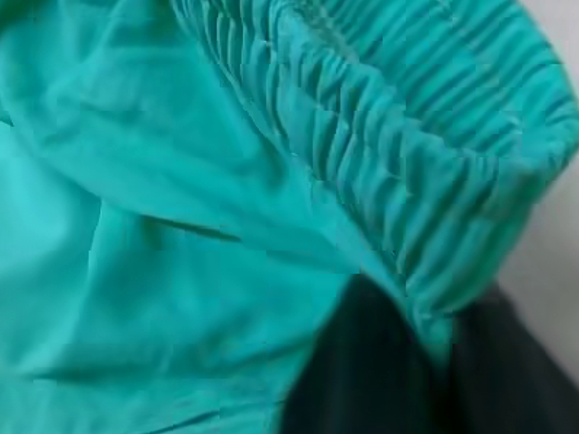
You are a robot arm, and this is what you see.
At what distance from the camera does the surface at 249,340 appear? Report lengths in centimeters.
Estimated at 10.4 centimeters.
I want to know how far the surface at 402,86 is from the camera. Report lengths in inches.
About 3.3 inches.
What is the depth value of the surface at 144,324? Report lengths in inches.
4.3 inches.
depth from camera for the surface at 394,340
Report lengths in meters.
It's 0.064 meters away.
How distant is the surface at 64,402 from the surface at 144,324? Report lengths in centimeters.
2.5 centimeters
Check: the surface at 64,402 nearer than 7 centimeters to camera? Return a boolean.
False
